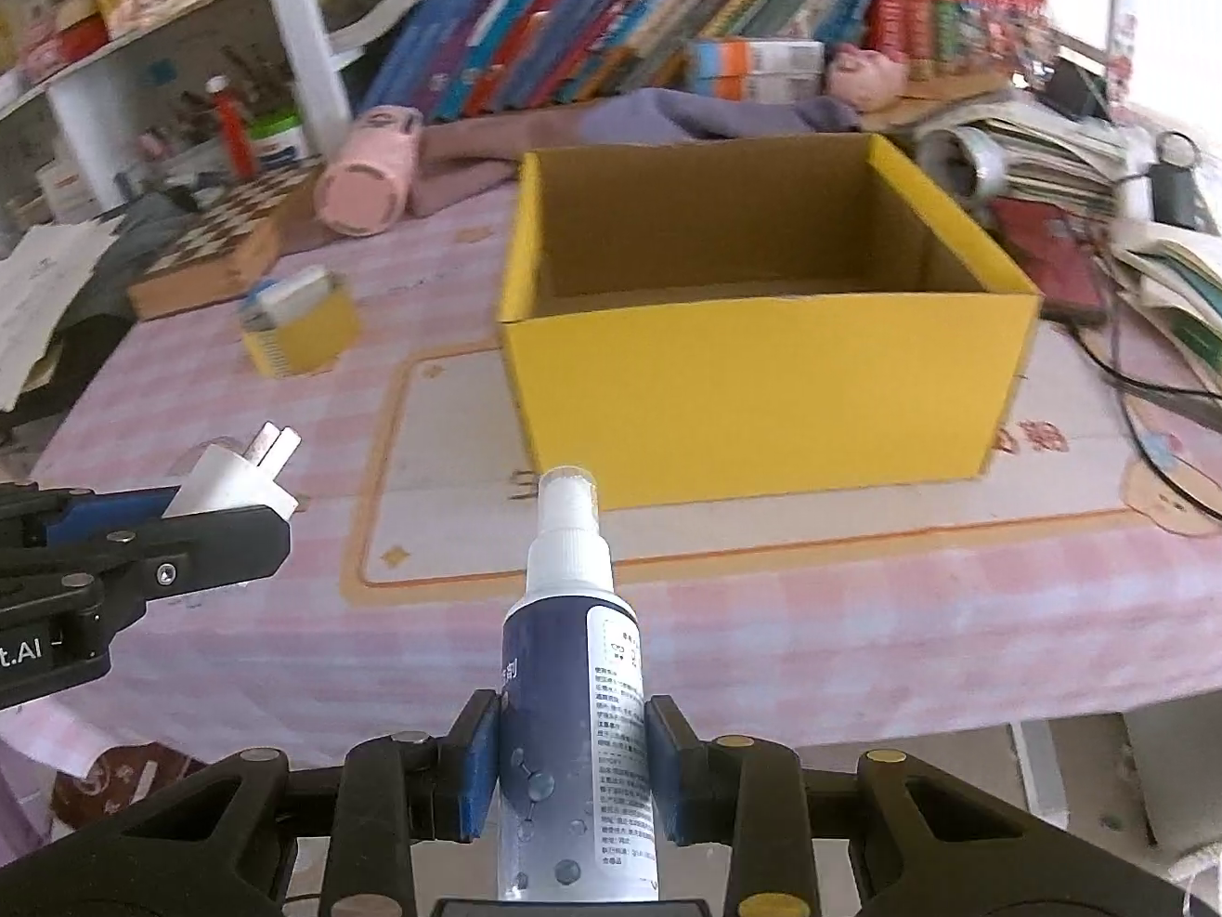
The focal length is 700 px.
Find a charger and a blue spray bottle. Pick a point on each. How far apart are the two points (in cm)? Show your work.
Charger: at (234, 480), depth ≈ 16.4 cm
Blue spray bottle: at (574, 699), depth ≈ 12.9 cm
Gap across the image ≈ 9.8 cm
Depth gap = 16.4 - 12.9 = 3.5 cm
Straight-line distance = √(gap across the image² + depth gap²) = √(9.8² + 3.5²) = 10.4 cm
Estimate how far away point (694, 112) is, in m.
0.615
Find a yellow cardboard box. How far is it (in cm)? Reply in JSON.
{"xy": [763, 390], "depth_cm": 28.9}
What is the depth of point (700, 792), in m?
0.096
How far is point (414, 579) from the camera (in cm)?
34.5
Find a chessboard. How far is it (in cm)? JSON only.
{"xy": [221, 239], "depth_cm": 58.7}
